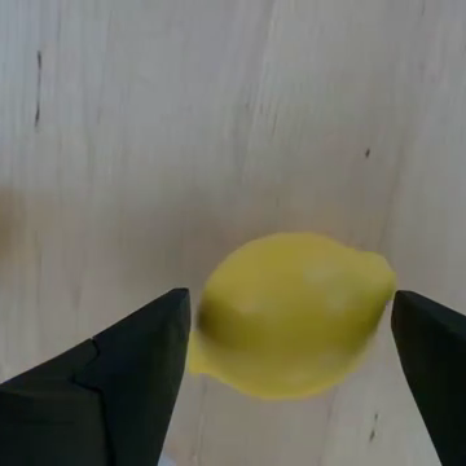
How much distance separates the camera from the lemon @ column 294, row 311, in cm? 10.3 centimeters
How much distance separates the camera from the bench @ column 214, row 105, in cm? 12.2 centimeters
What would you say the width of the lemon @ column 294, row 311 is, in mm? 45 millimeters
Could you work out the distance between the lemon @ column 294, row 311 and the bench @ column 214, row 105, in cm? 6.3 centimeters
